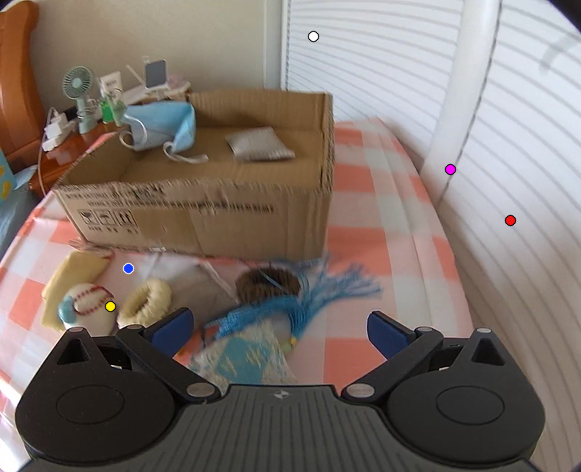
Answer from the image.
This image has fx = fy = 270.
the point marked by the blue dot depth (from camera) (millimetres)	227
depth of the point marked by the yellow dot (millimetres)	168
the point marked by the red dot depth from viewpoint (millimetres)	216
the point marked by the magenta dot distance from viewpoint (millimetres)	285
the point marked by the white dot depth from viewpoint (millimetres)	568
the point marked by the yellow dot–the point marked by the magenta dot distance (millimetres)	389
